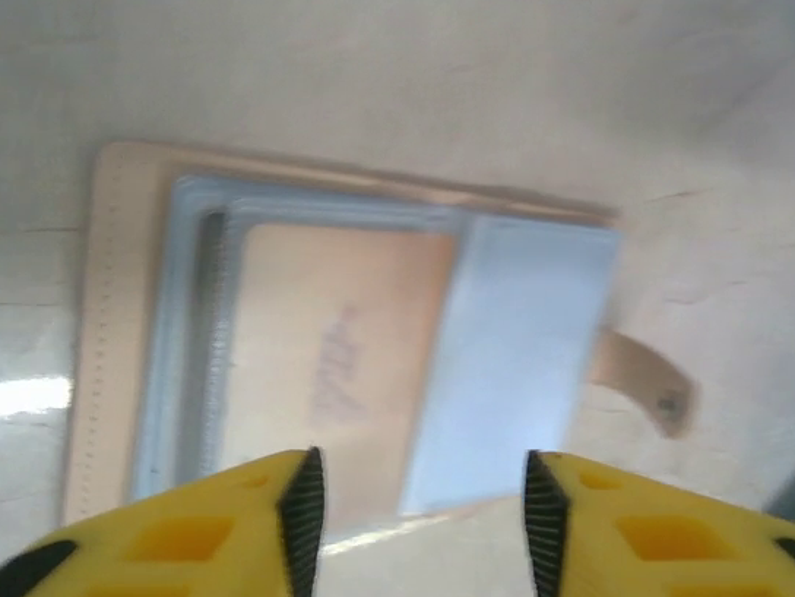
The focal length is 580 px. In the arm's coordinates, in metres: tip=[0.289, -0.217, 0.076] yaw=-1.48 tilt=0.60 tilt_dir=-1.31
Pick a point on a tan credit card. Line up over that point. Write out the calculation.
Tan credit card: pixel (338, 305)
Where the gripper would land: (298, 350)
Offset right in the picture ≈ 0.011 m
Offset up in the picture ≈ 0.009 m
Picture right, in the arm's axes = (cos(yaw), sin(yaw)) = (cos(-1.48), sin(-1.48)) = (0.091, -0.996)
Picture up, in the arm's axes = (-sin(yaw), cos(yaw)) = (0.996, 0.091)
Move = offset right * picture right + offset up * picture up = 0.011 * (0.091, -0.996) + 0.009 * (0.996, 0.091) = (0.010, -0.010) m
New position = tip + move = (0.289, -0.217) + (0.010, -0.010) = (0.299, -0.227) m
Length of the move = sqrt(0.010^2 + (-0.010)^2) = 0.014 m
Already lined up (within 0.02 m)? 0.014 < 0.02, so yes
